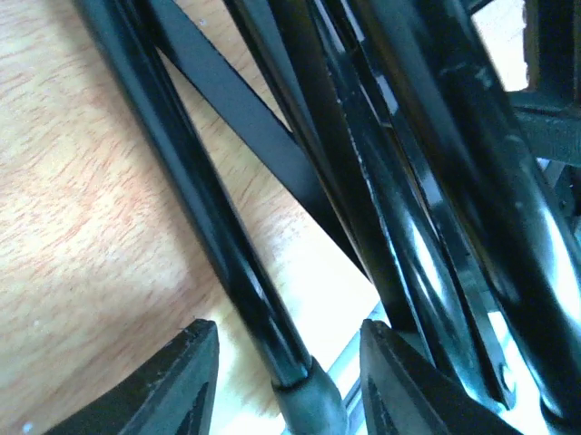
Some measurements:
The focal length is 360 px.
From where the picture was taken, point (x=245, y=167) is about 12 cm away.
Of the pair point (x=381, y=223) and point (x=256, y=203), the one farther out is point (x=256, y=203).
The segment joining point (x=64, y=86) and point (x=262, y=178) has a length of 6 cm.
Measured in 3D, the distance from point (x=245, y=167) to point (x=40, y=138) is 6 cm.
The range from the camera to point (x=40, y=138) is 9 cm.
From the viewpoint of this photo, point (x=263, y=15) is 7 cm away.
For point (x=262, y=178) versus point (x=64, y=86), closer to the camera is point (x=64, y=86).
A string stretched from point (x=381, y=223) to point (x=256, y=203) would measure 5 cm.
